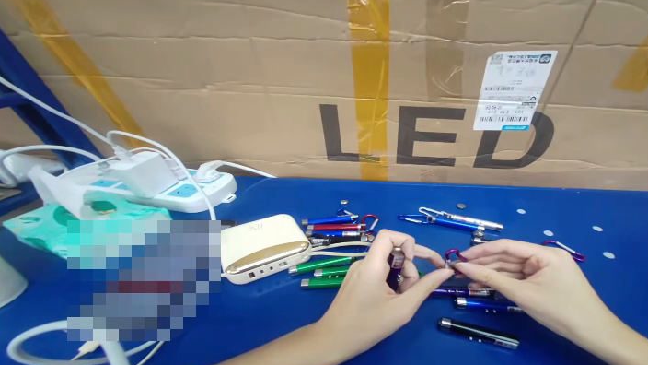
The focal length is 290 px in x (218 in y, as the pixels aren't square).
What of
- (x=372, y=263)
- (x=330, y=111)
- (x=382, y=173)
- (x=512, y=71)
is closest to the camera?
(x=372, y=263)

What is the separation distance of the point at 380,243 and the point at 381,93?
26.6 cm

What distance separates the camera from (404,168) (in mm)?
450

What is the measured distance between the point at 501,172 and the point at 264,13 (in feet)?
1.370

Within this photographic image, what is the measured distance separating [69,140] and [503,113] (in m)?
0.648

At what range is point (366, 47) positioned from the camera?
331 millimetres

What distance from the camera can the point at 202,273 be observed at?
0.327m

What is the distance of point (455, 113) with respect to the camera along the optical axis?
362 millimetres

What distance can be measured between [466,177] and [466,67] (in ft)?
0.718

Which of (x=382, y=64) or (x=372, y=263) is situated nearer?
(x=372, y=263)

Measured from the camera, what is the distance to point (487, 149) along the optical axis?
0.389m

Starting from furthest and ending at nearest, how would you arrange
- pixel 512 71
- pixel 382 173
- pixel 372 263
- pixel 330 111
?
pixel 382 173 > pixel 330 111 > pixel 512 71 > pixel 372 263

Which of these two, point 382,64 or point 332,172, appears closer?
point 382,64

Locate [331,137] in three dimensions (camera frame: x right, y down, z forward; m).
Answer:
(0.015, -0.090, 0.447)

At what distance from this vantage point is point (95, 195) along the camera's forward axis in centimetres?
44.1

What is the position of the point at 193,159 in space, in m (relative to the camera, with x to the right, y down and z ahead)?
(-0.205, -0.051, 0.536)

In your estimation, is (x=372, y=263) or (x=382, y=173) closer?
(x=372, y=263)

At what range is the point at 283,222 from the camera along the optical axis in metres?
0.358

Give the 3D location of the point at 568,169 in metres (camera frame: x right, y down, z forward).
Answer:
(0.373, -0.026, 0.375)

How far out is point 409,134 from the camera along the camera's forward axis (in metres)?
0.405

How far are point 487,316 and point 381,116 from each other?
32.9cm

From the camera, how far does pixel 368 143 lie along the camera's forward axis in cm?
43.6

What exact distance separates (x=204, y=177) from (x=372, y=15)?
1.162 ft
